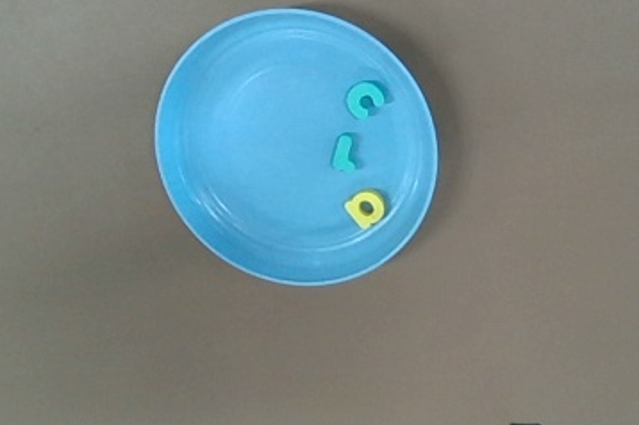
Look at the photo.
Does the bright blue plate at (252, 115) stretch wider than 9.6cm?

yes

